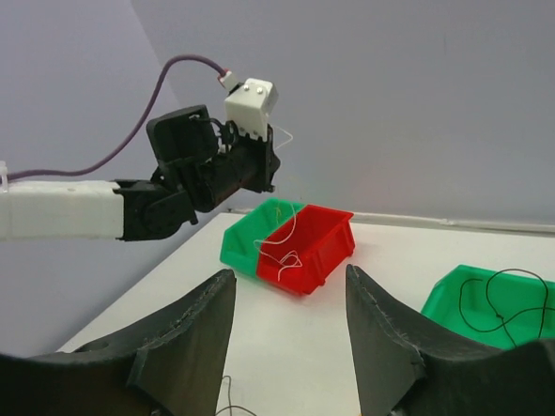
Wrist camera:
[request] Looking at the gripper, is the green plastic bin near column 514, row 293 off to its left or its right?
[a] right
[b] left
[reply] a
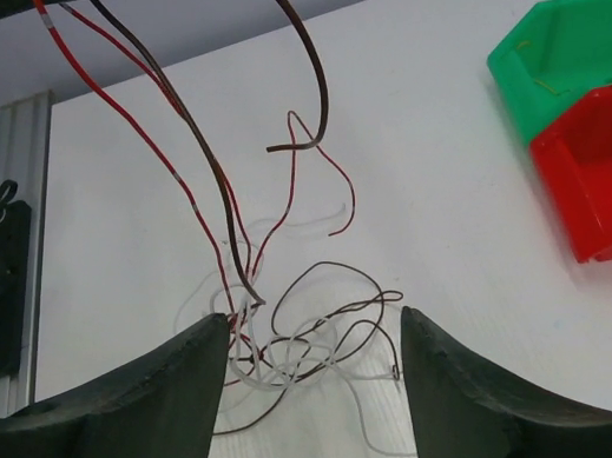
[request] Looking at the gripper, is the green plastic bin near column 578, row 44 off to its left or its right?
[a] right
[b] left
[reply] a
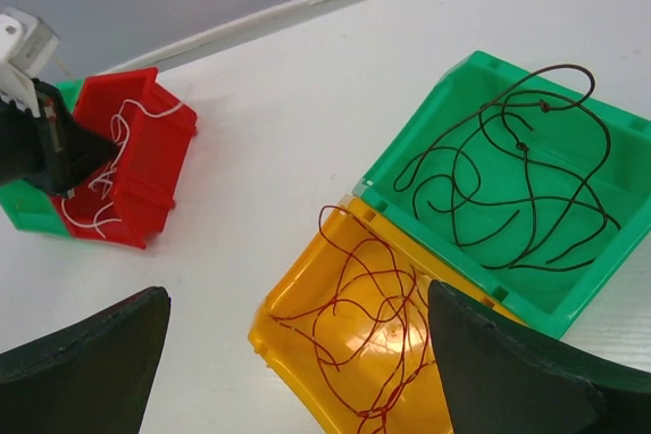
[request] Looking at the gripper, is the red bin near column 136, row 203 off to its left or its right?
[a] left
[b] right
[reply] a
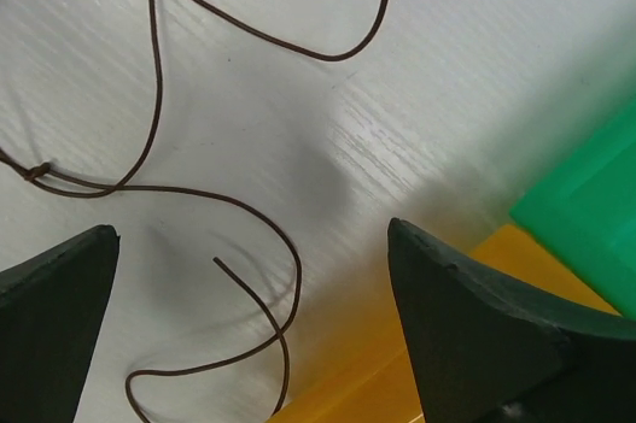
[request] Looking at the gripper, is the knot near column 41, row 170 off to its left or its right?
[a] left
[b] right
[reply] a
